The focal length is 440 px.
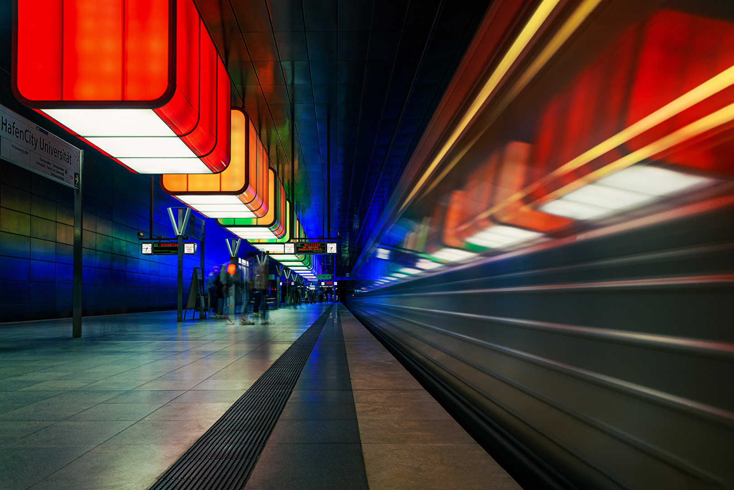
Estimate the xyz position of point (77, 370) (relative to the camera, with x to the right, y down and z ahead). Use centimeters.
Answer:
(-322, 140, 494)

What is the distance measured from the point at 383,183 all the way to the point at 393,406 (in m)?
15.5

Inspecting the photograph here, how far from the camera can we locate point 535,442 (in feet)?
6.64

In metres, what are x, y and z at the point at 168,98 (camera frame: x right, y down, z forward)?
(-2.56, -1.89, 5.73)

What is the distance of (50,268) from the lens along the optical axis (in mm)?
14930

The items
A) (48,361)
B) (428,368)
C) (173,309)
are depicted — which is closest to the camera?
(428,368)

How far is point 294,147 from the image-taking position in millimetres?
13961

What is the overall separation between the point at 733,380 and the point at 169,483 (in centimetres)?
211

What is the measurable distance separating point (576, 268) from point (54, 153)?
358 inches

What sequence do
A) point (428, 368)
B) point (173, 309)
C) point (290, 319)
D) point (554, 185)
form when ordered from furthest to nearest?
point (173, 309)
point (290, 319)
point (428, 368)
point (554, 185)

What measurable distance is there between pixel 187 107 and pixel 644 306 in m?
6.55

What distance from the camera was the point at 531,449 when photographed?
2072 mm

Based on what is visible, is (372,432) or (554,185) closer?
(554,185)

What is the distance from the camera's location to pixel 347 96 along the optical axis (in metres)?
10.4

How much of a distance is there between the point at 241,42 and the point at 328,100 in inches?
108

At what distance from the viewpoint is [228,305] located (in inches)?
643

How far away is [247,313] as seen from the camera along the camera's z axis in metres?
15.7

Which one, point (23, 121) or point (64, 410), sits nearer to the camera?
point (64, 410)

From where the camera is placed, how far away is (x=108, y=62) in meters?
5.69

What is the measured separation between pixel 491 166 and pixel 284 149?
1226cm

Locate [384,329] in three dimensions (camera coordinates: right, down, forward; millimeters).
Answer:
(357, 1677, 8859)

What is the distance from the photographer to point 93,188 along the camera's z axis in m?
17.5

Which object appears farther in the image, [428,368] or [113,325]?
[113,325]
